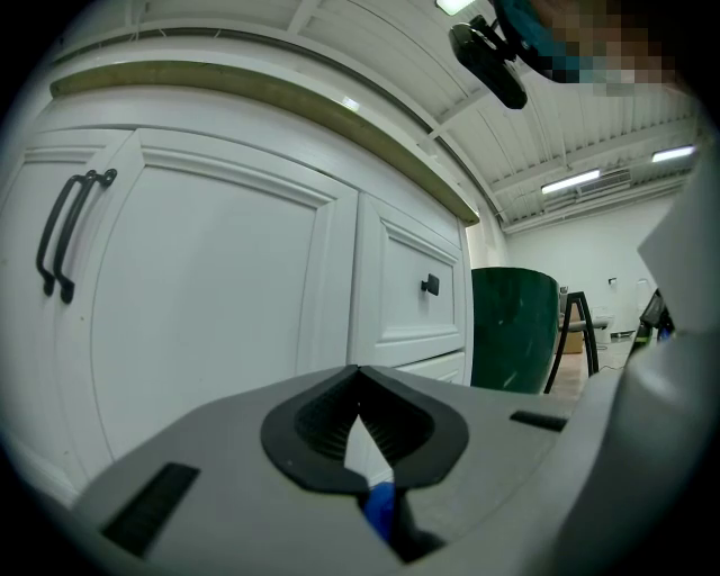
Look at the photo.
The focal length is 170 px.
- camera range to the cabinet door seen at (214, 304) (centimeters): 11.4
- pixel (242, 248) distance from lens (centimeters): 13.1
- pixel (272, 257) vs pixel (395, 359) closest: pixel (272, 257)
- pixel (378, 226) camera distance (centimeters): 21.6
- pixel (312, 281) z-depth (centimeters): 16.2
- closer one (pixel (261, 372), pixel (272, 201)): pixel (261, 372)
- direct distance pixel (242, 248)–pixel (272, 257) (centimeters): 2.8
